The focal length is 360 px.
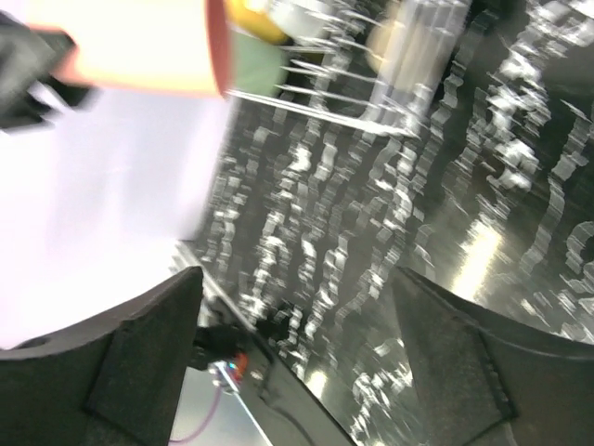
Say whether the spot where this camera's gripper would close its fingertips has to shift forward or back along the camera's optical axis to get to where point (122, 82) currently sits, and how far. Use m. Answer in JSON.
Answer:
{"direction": "forward", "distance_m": 0.117}

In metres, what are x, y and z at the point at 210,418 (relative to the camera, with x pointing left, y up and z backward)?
(0.174, -0.369, -0.695)

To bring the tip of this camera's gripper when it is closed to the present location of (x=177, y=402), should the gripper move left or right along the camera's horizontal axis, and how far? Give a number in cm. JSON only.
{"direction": "left", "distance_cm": 3.8}

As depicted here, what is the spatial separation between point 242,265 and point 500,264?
43.1 cm

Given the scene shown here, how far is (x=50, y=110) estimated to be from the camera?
0.319 metres

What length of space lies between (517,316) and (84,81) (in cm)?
41.6

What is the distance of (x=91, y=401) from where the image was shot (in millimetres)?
69

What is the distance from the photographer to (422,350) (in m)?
0.111

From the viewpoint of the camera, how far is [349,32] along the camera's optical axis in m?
0.509

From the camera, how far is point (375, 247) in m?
0.454

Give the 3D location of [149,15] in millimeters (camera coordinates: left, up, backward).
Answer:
(101, 141, -240)

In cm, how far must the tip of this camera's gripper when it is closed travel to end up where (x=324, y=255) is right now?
36.9

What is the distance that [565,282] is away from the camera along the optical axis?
30.9 centimetres

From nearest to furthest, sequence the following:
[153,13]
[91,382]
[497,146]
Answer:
[91,382]
[153,13]
[497,146]

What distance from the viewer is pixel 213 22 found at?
0.252 m

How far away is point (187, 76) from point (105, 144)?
504 millimetres

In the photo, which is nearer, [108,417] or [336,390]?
[108,417]

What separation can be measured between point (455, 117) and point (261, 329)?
1.407 ft

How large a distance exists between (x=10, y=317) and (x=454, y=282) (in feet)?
2.631

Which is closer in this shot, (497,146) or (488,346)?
(488,346)

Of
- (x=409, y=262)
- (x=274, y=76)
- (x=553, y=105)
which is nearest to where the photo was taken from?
(x=553, y=105)

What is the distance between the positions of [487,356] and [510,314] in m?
0.314

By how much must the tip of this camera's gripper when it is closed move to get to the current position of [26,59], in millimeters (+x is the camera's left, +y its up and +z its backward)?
(186, 134, -96)

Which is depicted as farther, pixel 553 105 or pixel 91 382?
pixel 553 105

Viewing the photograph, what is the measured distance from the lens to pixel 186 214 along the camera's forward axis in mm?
837

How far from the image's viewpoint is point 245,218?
0.662m

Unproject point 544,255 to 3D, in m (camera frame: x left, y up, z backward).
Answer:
(-0.218, -0.026, -0.322)
